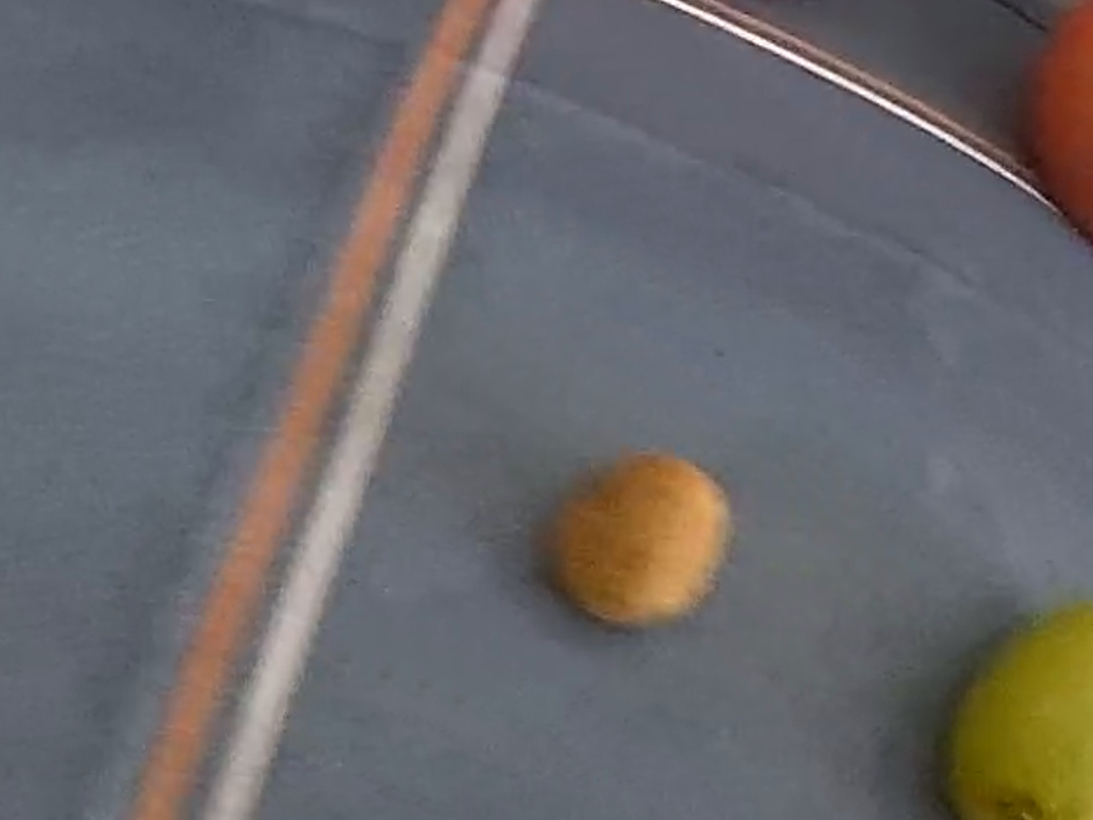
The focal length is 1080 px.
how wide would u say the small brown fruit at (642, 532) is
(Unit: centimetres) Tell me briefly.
Probably around 2.5 centimetres.
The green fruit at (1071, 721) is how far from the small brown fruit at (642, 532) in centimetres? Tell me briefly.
Somewhere around 7.5 centimetres.
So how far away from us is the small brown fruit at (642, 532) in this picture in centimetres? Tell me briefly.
About 14.9 centimetres from the camera.
